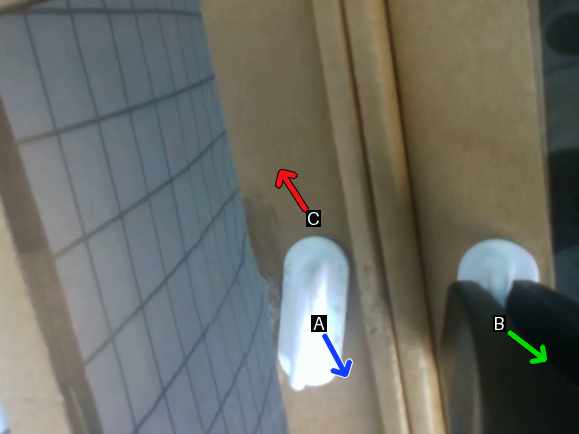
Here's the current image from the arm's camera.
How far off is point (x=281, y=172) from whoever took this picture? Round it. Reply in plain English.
Around 13 cm.
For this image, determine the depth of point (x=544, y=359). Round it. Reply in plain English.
Approximately 8 cm.
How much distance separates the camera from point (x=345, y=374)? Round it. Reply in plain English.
Estimated at 14 cm.
